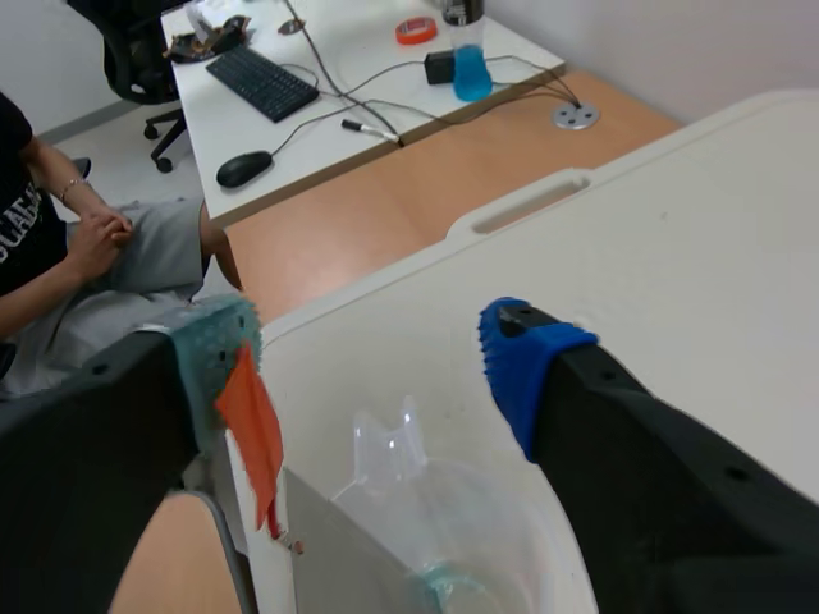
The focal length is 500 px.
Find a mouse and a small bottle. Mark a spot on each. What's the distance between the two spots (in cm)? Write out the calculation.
Mouse: pixel (239, 169), depth ≈ 86.6 cm
Small bottle: pixel (470, 39), depth ≈ 82.6 cm
Difference across the image ≈ 44.7 cm
Depth difference = 86.6 - 82.6 = 4.0 cm
Distance = √(difference across the image² + depth difference²) = √(44.7² + 4.0²) = 44.9 cm
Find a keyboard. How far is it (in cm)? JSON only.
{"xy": [277, 92], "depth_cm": 103.2}
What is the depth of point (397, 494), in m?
0.280
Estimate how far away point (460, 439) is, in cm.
29.2
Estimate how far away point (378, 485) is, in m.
0.285
